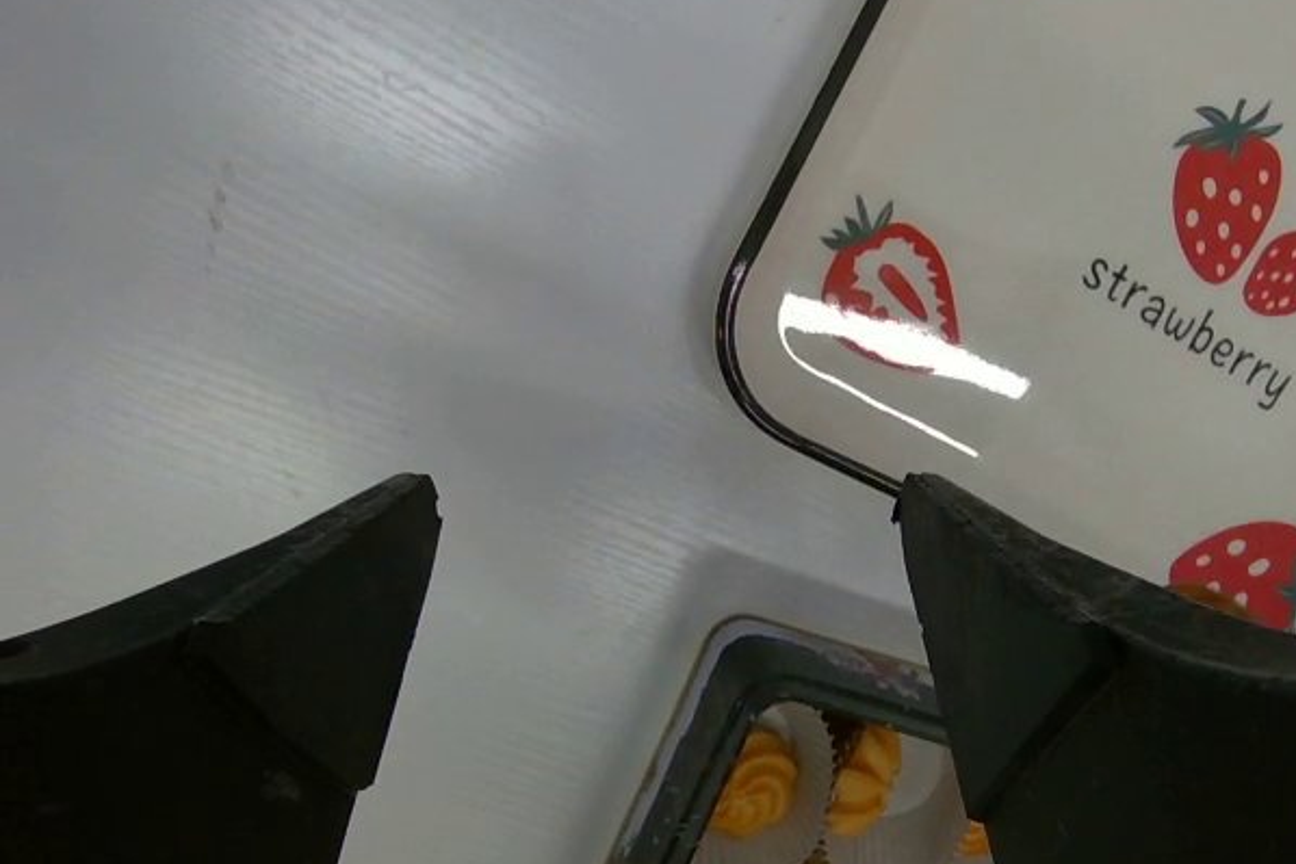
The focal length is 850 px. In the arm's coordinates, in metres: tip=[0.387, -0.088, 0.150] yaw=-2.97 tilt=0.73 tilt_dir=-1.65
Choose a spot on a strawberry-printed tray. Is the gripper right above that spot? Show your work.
Strawberry-printed tray: pixel (1084, 126)
Spot straight below the gripper: (594, 373)
Gap right in the image ≈ 0.170 m
Gap up in the image ≈ 0.081 m
Image right, in the arm's axes = (cos(yaw), sin(yaw)) = (cos(-2.97), sin(-2.97)) = (-0.985, -0.171)
Image up, in the arm's axes = (-sin(yaw), cos(yaw)) = (0.171, -0.985)
Move = gap right × image right + gap up × image up = 0.170 × (-0.985, -0.171) + 0.081 × (0.171, -0.985) = (-0.154, -0.109) m
New position = tip + move = (0.387, -0.088) + (-0.154, -0.109) = (0.233, -0.197) m
Distance to move = √((-0.154)² + (-0.109)²) = 0.189 m
Lined up (within 0.02 m)? 0.189 ≥ 0.02, so no
